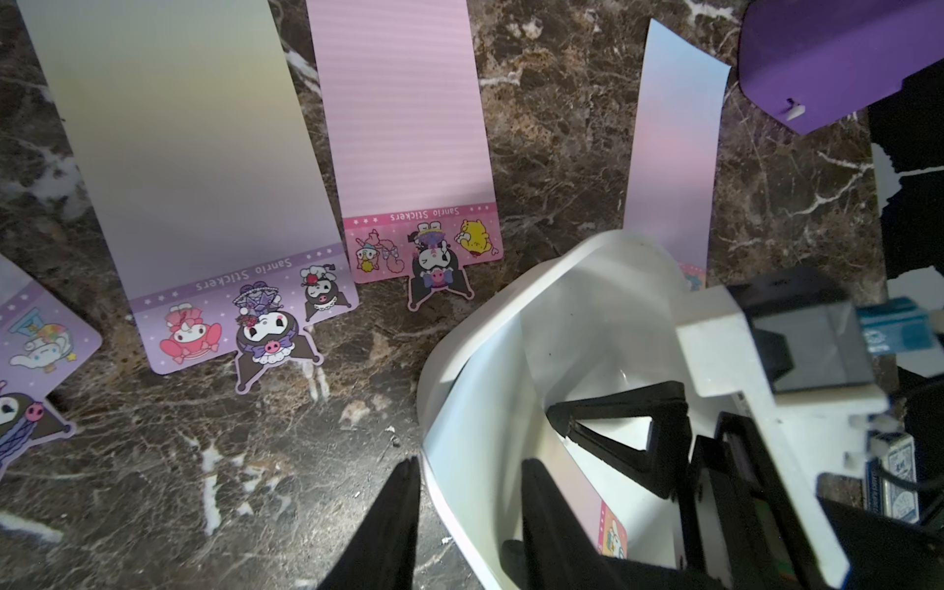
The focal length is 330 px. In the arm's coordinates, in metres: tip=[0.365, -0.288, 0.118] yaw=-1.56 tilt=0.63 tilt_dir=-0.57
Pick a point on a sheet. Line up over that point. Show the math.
Sheet: pixel (168, 78)
Spot straight below the gripper: (398, 389)
Gap right in the picture ≈ -0.108 m
Gap up in the picture ≈ 0.145 m
Picture right, in the arm's axes = (cos(yaw), sin(yaw)) = (cos(-1.56), sin(-1.56)) = (0.011, -1.000)
Picture up, in the arm's axes = (-sin(yaw), cos(yaw)) = (1.000, 0.011)
Move = gap right × picture right + gap up × picture up = -0.108 × (0.011, -1.000) + 0.145 × (1.000, 0.011) = (0.144, 0.110) m
Goal = tip + move = (0.365, -0.288) + (0.144, 0.110) = (0.509, -0.178) m
Length of the move = √(0.144² + 0.110²) = 0.181 m
Lined up already (within 0.02 m)? 0.181 ≥ 0.02, so no
